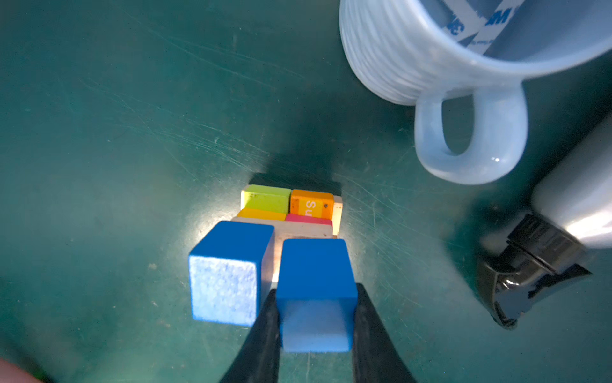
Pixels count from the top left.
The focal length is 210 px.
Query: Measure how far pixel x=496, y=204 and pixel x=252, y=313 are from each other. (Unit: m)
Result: 0.183 m
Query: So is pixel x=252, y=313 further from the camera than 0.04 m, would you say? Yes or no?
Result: yes
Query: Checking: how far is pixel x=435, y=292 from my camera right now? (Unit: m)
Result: 0.183 m
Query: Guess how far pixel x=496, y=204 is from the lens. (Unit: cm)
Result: 16.2 cm
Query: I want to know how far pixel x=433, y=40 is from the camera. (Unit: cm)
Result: 6.6 cm
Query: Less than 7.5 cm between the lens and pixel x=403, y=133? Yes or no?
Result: no
